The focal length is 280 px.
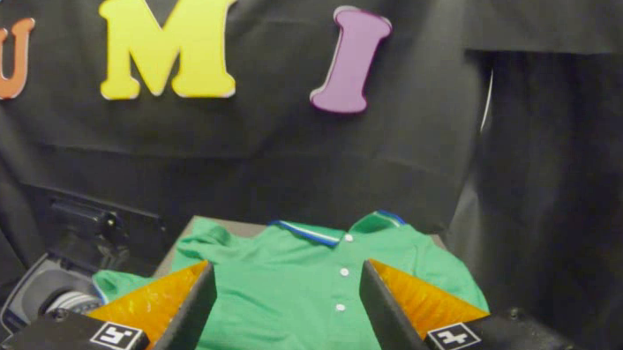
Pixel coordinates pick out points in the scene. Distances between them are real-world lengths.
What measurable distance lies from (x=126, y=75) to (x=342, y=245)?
65.7 centimetres

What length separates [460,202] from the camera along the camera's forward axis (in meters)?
0.703

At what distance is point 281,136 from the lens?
682 mm

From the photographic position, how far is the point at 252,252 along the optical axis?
32.4 cm

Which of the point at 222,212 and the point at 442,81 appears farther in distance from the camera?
the point at 222,212

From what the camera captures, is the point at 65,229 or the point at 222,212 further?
the point at 222,212

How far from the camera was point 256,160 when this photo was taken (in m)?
0.710

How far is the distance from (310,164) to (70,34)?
812 millimetres

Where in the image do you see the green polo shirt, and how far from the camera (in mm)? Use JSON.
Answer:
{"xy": [285, 328], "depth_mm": 231}

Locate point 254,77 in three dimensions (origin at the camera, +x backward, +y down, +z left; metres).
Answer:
(-0.602, -0.255, 0.128)

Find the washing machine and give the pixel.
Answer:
[60, 288]

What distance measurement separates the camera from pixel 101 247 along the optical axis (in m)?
0.427

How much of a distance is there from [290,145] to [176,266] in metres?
0.468

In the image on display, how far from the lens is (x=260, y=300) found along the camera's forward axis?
0.859ft

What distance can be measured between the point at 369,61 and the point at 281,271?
1.786ft

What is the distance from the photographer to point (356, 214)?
2.615 feet

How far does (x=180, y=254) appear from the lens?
311 millimetres

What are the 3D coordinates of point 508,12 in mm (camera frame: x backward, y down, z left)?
(-374, -367, -420)

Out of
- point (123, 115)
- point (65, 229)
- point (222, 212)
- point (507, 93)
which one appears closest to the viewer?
point (65, 229)
